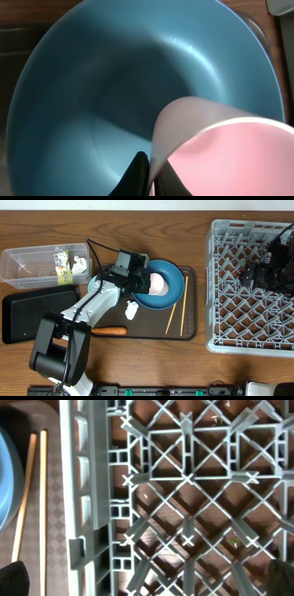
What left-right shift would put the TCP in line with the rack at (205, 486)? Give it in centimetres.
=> Close to 7.4 cm to the right.
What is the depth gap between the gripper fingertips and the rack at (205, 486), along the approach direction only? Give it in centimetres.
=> That'd be 19.5 cm.
